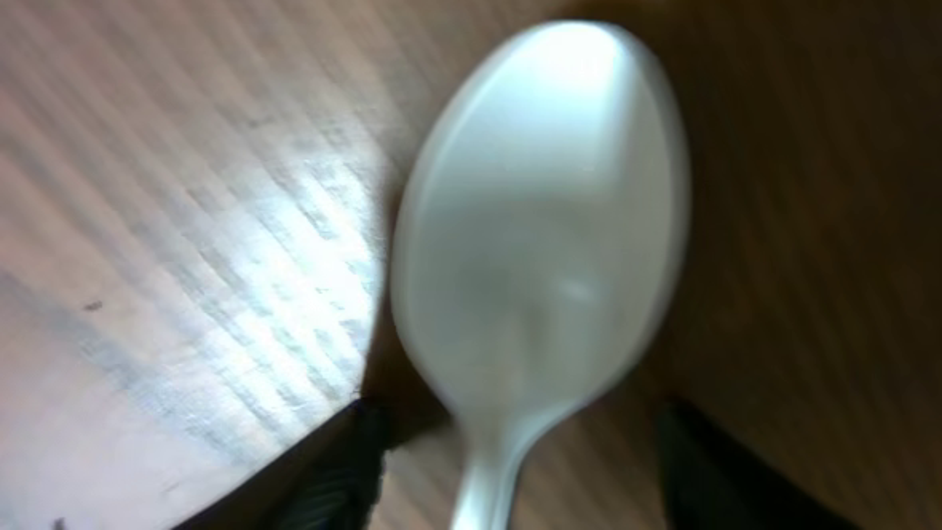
Is the gap between the fingertips and the white spoon seen at (x=540, y=237) smaller than 10 cm? Format: JSON
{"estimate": true}
